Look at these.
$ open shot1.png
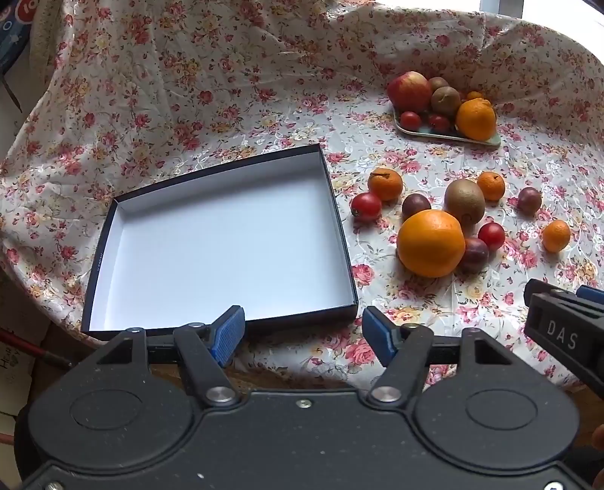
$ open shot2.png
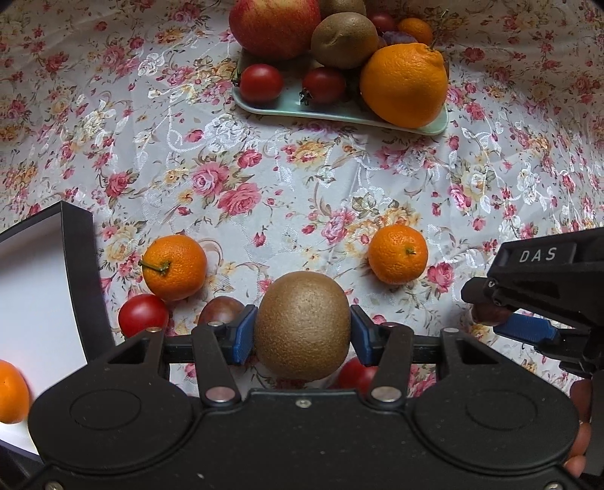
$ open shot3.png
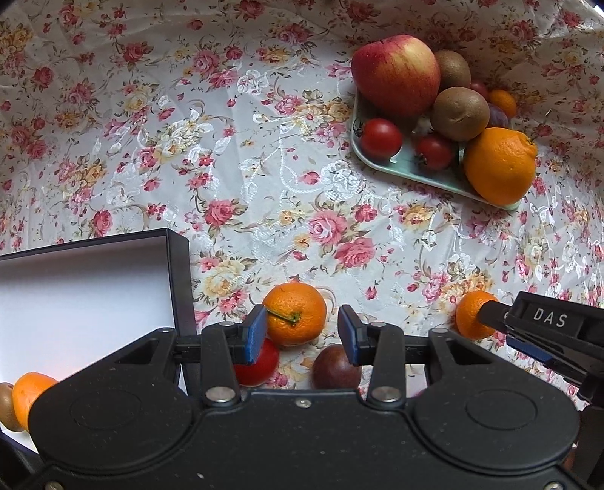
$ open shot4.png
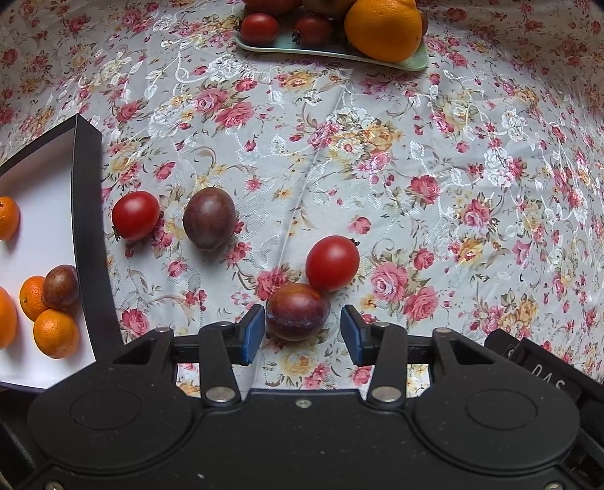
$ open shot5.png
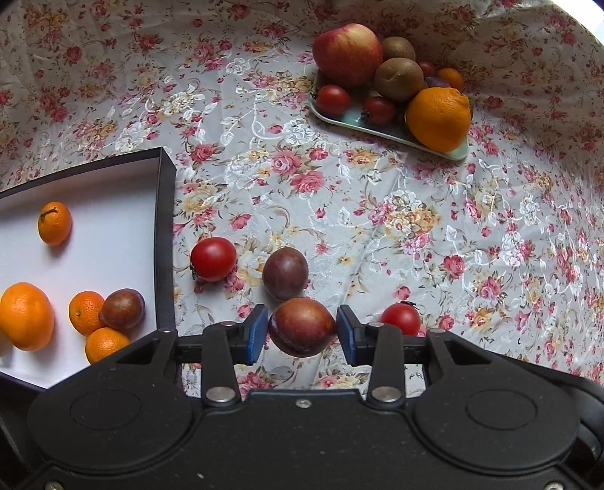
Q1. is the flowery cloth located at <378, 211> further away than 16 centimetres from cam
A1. Yes

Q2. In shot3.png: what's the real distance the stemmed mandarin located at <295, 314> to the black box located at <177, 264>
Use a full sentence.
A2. A string stretched from the stemmed mandarin located at <295, 314> to the black box located at <177, 264> would measure 7.9 centimetres.

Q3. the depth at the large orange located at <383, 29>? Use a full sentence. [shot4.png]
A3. From the lens, the large orange located at <383, 29> is about 16.3 centimetres away.

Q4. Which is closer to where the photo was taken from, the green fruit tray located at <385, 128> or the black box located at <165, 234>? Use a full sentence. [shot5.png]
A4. Between the green fruit tray located at <385, 128> and the black box located at <165, 234>, the one more in the foreground is the black box.

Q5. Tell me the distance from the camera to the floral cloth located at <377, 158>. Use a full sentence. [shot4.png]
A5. Relative to the camera, the floral cloth located at <377, 158> sits at a depth of 19.8 centimetres.

